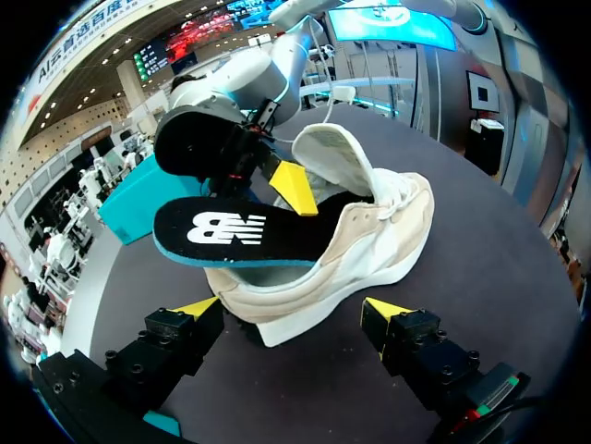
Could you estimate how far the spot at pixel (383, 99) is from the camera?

2728 millimeters

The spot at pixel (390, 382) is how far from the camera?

120 millimeters

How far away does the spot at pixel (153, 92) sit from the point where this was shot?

4371 millimeters

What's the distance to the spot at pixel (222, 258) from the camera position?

89 millimeters

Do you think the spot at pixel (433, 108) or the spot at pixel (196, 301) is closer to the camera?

the spot at pixel (196, 301)

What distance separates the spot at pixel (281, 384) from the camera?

145 millimeters

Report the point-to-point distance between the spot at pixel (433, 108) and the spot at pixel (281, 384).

2079 millimeters

